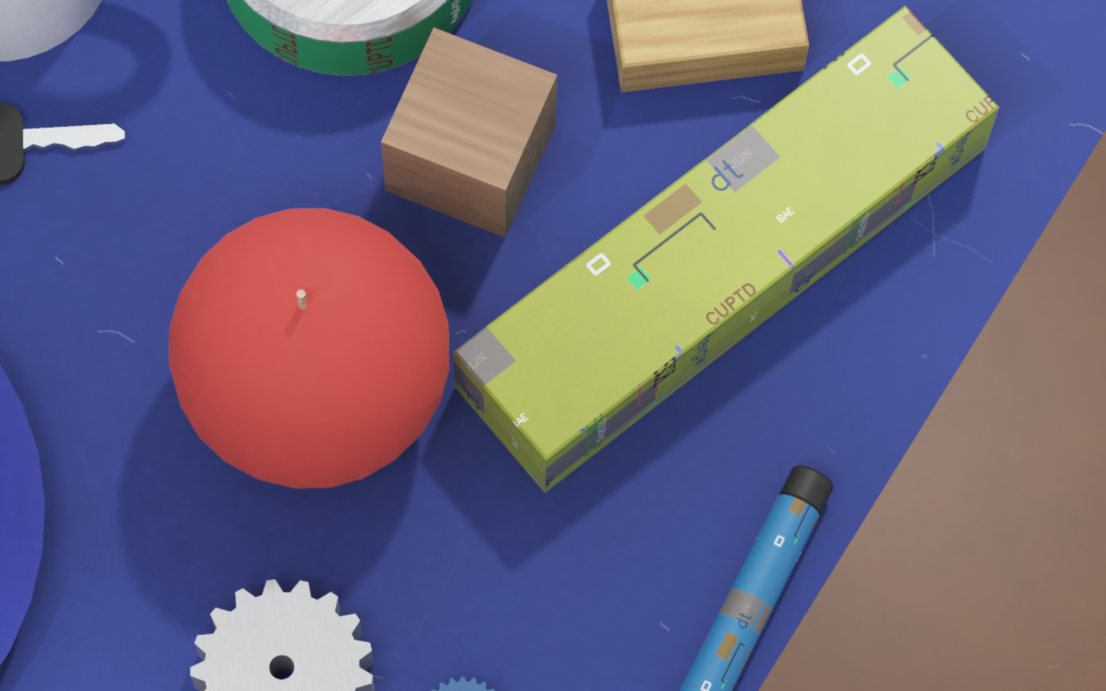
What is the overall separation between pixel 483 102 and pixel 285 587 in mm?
159

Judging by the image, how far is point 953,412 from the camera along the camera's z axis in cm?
185.6

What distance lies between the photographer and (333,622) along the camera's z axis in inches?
42.07

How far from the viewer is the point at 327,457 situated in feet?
3.433

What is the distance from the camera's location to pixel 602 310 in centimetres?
108.1

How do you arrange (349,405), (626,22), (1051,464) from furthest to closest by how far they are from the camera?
(1051,464), (626,22), (349,405)

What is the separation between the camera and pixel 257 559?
1092mm

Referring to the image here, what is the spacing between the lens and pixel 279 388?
1035 mm

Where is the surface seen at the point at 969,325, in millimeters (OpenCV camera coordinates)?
(130, -6, 1119)

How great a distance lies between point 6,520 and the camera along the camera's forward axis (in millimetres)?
1080

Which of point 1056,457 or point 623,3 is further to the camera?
point 1056,457

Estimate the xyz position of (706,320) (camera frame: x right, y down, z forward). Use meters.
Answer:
(0.046, -0.007, 1.080)

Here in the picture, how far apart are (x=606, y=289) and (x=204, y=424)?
12.8 centimetres

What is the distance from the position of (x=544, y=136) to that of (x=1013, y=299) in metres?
0.791

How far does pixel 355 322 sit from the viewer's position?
40.84 inches

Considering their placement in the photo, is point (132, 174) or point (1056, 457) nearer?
point (132, 174)

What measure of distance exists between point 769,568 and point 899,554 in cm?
76.2
